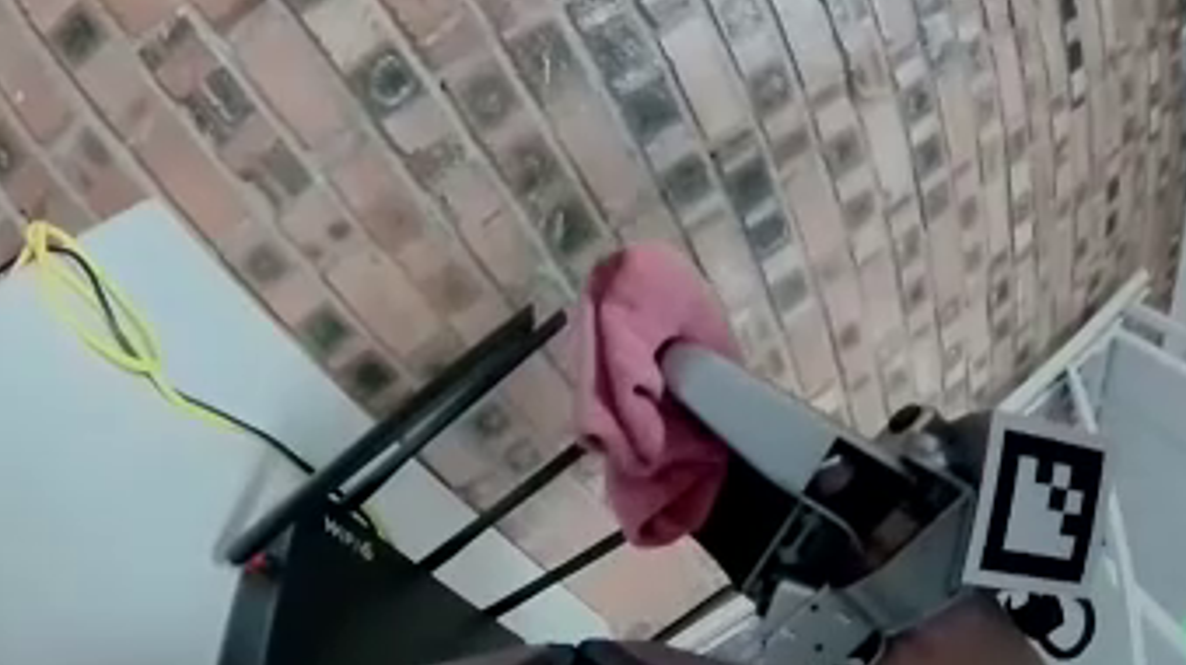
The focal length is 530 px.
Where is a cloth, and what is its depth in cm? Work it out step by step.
Position in the image: (645, 393)
Endpoints: (650, 245), (668, 545)
Size in pixels = sqrt((668 - 650)^2 + (545 - 245)^2) = 301 px
True size: about 12.9 cm
Distance = focal length * true size / size in pixels = 530 * 12.9 / 301 = 22.7 cm
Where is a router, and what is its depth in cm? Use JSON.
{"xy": [320, 610], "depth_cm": 24.5}
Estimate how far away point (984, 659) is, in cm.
17.9
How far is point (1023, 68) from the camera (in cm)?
54.1
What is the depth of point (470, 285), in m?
0.499
